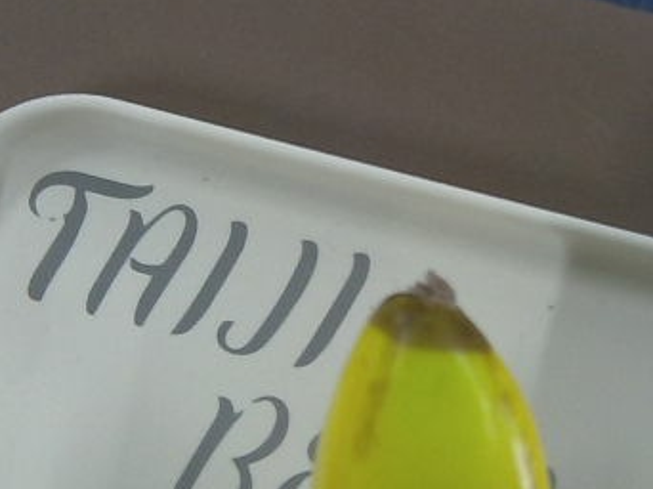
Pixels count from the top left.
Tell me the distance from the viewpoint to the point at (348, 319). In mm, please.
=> 199 millimeters
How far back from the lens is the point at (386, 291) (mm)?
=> 198 millimeters
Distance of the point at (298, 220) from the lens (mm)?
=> 198 millimeters
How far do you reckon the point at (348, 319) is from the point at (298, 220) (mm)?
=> 25 millimeters
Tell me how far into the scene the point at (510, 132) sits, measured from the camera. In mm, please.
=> 197 millimeters
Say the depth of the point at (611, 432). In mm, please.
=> 197 millimeters
